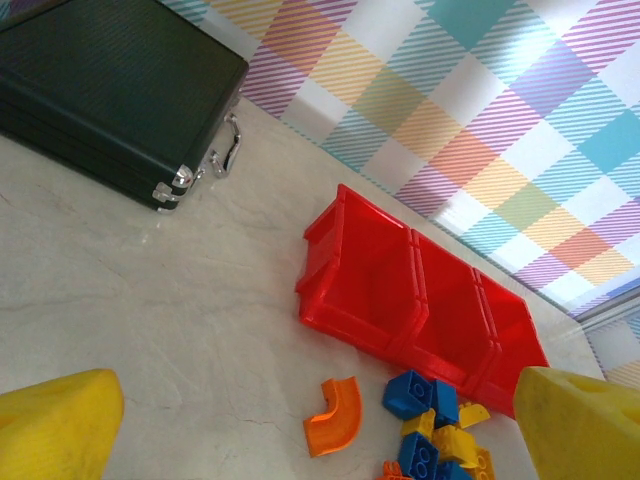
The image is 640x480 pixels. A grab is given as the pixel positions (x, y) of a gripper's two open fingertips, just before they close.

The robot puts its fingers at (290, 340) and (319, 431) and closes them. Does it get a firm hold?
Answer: No

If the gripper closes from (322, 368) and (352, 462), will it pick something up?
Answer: Yes

